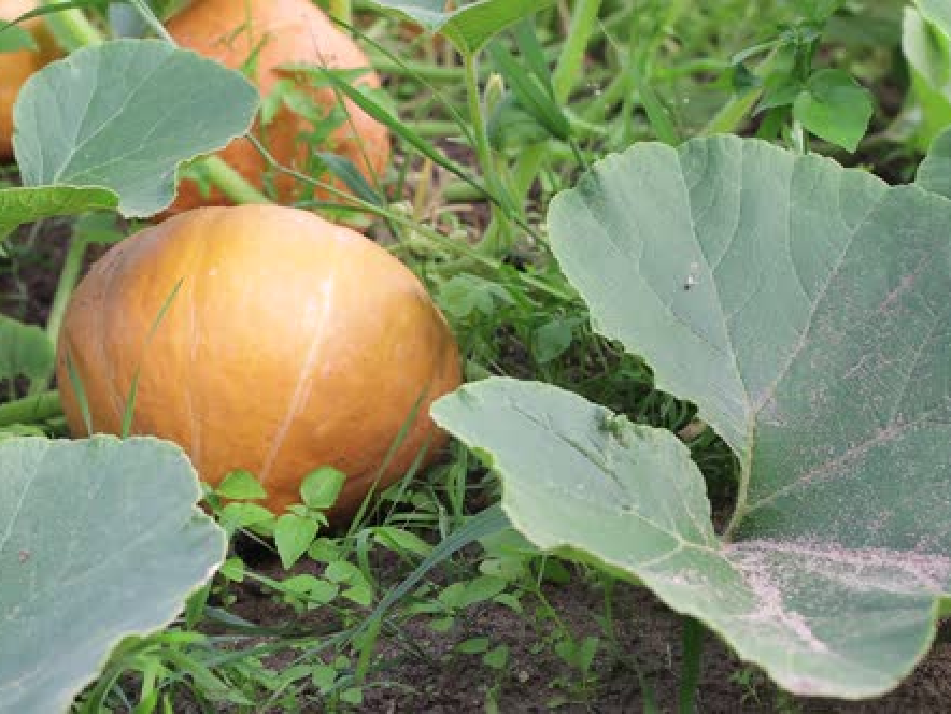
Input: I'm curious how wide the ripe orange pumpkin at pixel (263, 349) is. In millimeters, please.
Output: 255
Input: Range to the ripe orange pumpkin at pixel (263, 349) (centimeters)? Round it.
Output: 168
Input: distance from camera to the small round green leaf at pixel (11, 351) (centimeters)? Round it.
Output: 190
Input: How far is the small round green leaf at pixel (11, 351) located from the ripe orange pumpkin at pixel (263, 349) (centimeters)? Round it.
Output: 30
